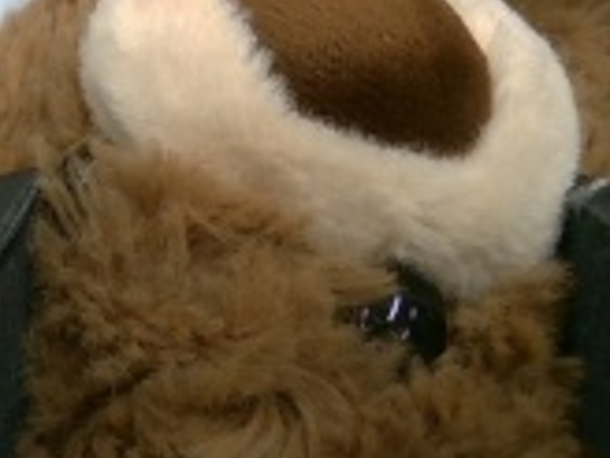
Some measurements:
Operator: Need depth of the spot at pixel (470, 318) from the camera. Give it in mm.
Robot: 90mm.
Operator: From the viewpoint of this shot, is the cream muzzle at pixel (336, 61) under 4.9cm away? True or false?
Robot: False.
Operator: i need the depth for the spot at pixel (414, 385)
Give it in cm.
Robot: 8.6cm.
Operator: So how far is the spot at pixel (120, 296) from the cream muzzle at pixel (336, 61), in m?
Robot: 0.035m.
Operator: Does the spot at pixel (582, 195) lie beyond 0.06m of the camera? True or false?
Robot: True.
